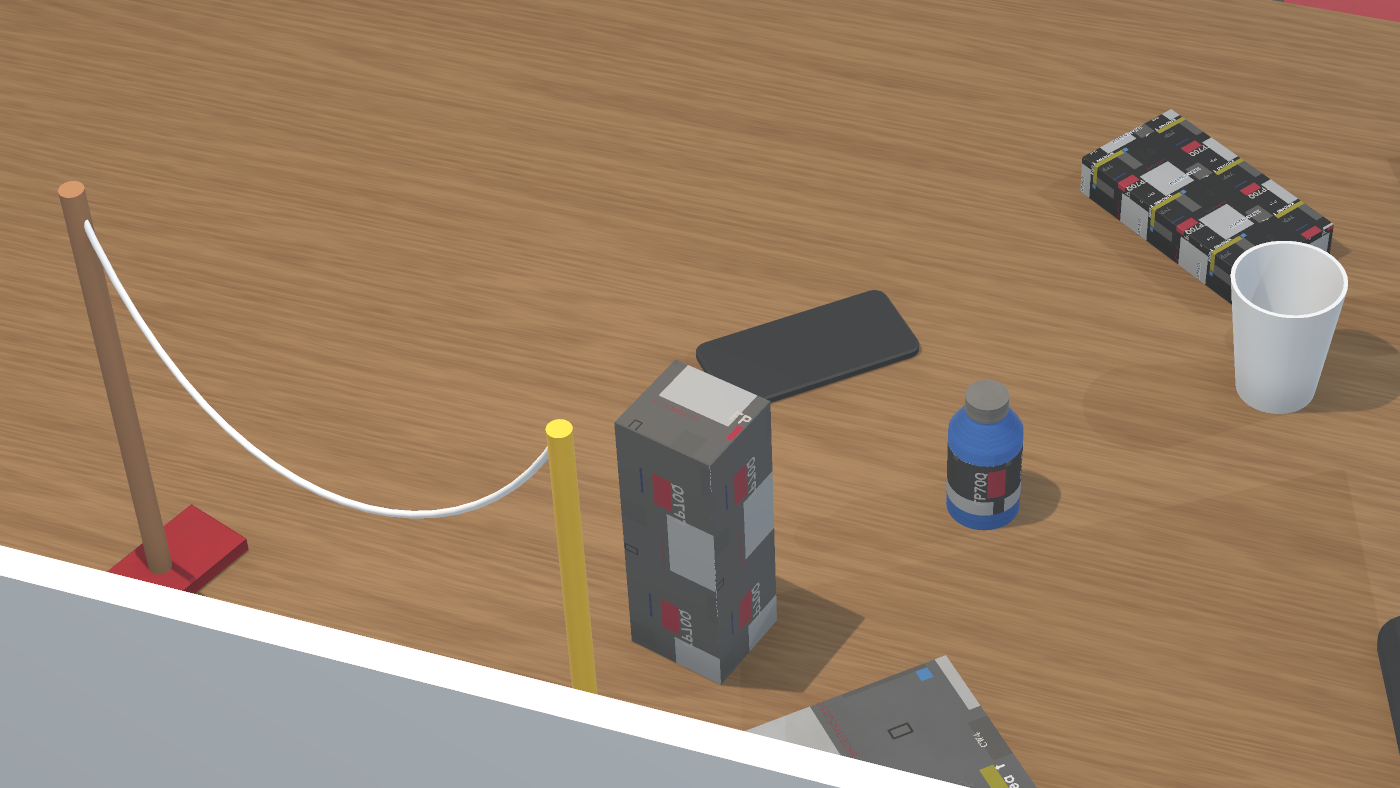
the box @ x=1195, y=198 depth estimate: 2.31 m
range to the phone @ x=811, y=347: 2.25 m
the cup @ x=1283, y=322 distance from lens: 2.12 m
